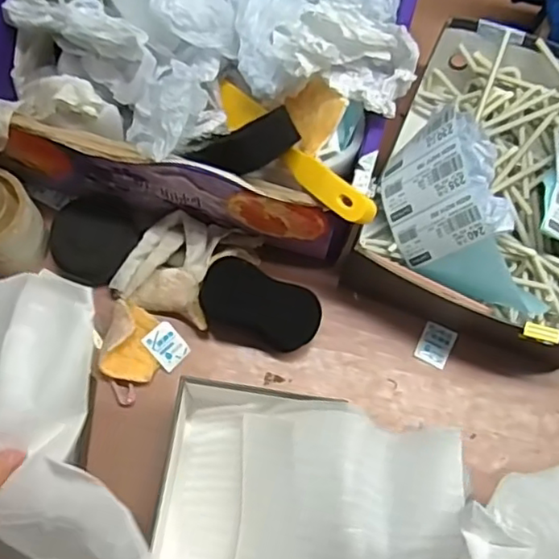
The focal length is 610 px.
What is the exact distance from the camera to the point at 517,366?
662mm

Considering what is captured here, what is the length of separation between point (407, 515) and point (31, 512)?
30.0 centimetres

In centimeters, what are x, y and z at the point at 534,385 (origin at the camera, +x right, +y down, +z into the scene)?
(27.4, 11.7, 65.3)

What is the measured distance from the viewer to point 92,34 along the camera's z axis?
572 millimetres

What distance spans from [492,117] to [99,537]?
59.7cm

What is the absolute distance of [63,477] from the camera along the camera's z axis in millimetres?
434

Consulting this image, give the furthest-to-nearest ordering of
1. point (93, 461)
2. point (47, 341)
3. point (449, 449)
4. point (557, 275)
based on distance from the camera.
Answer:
1. point (557, 275)
2. point (93, 461)
3. point (449, 449)
4. point (47, 341)

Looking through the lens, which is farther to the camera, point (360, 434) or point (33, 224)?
point (33, 224)

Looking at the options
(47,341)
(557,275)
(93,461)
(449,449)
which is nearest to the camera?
(47,341)

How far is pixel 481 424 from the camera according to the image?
631 millimetres

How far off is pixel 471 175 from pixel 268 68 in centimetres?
21.1

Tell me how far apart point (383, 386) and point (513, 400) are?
14.0 centimetres

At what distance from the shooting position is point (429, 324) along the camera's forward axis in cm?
66.8

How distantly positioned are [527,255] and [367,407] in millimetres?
227

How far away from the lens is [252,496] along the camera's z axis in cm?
54.8

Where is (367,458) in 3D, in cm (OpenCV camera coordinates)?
(7.7, 15.8, 51.6)

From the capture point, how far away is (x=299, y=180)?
0.569 m

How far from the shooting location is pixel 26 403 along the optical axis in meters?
0.452

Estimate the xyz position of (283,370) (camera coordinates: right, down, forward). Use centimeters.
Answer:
(0.4, 9.9, 64.2)

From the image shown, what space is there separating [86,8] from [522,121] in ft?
1.520

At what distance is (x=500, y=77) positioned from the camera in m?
0.731

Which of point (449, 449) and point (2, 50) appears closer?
point (449, 449)

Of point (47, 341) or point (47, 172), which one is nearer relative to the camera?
point (47, 341)
